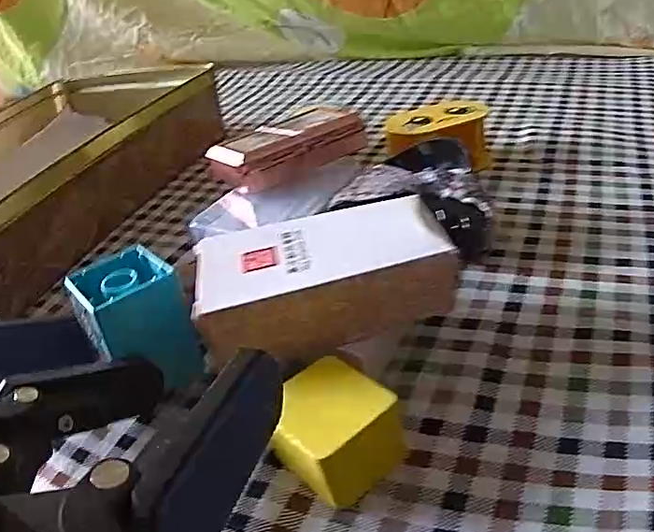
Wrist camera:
- distance from camera to the spot at (400, 343): 201 mm
- yellow cube in frame: yes
- viewer distance to the spot at (547, 80): 419 mm
- white box pixel: (320, 271)
